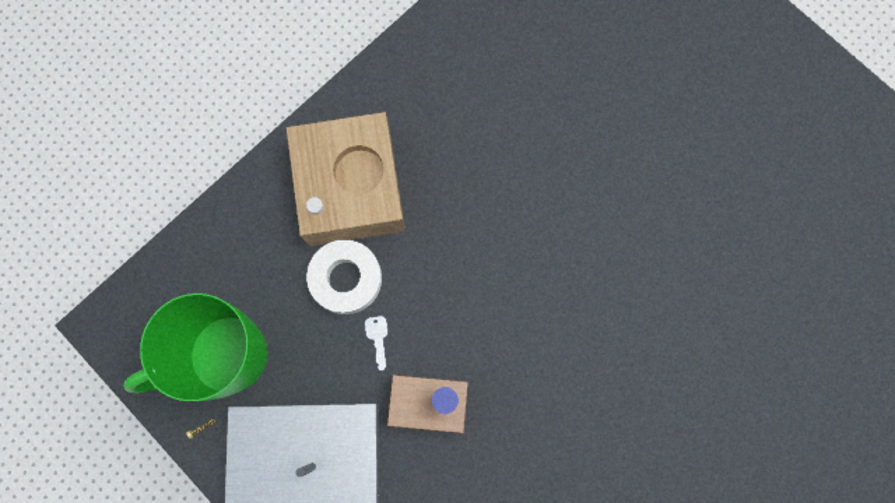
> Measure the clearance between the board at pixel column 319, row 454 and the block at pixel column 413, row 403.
Approximately 1.1 cm.
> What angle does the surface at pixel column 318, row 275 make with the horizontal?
Approximately 0°.
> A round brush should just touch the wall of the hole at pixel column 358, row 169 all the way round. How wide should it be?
Approximately 4.6 cm.
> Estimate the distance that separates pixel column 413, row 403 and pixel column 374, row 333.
Approximately 7.9 cm.
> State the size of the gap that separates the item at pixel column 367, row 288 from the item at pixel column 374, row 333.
Approximately 1.0 cm.
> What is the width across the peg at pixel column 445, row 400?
Approximately 2.2 cm.
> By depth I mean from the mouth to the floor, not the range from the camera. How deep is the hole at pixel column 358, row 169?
Approximately 1.4 cm.
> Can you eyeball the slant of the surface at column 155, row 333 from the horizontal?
Approximately 88°.
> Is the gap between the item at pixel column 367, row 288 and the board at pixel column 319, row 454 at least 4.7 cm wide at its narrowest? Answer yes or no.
Yes.
